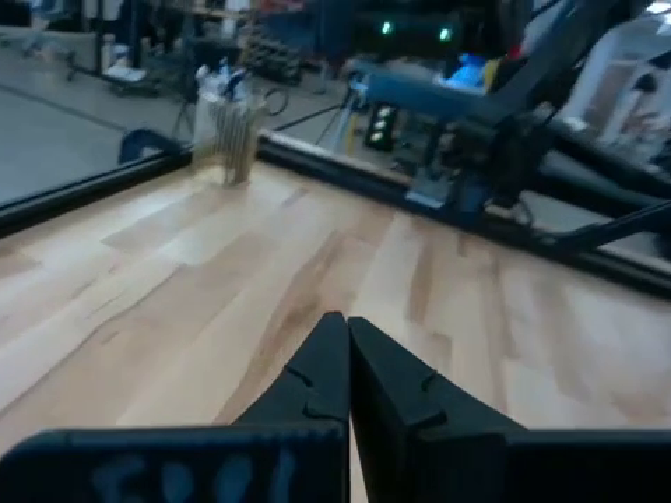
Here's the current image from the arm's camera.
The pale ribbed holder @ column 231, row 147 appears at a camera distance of 0.544 metres.
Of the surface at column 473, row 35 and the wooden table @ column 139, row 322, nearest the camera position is the wooden table @ column 139, row 322.
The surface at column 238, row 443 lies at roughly 0.035 metres from the camera.
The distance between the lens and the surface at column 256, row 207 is 0.523 metres.
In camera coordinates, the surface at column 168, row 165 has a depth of 0.543 metres.
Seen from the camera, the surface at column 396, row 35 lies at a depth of 0.456 metres.
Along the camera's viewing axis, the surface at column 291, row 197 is 0.577 metres out.
